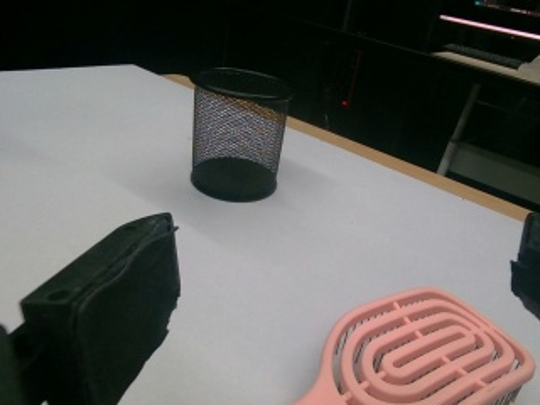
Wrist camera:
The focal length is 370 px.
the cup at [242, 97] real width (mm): 77
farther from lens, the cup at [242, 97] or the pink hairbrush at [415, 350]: cup
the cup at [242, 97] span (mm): 124
